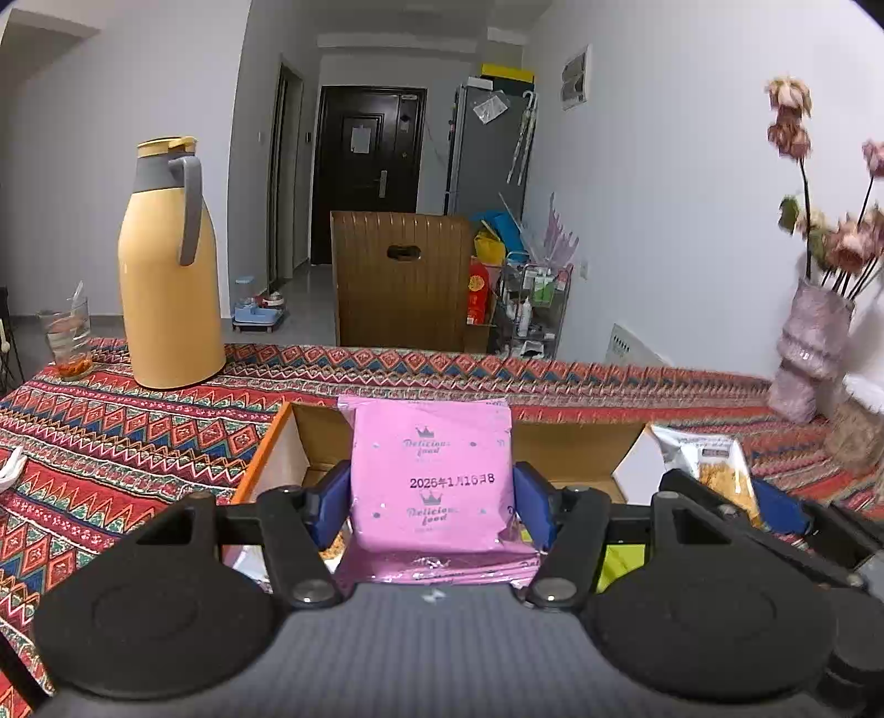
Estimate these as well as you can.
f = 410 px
Query: What's the minimum gripper opening that fits around the pink packet at (431, 472)? Round it.
Result: About 0.06 meters, judging by the image.
Query: Estimate the real-world distance between the pink packet at (431, 472) and the yellow thermos jug at (167, 235). Round it.
Result: They're about 0.43 meters apart.
Query: Work out how far the pink packet at (431, 472) is from the camera's viewpoint. Round it.
Result: Depth: 0.14 meters.
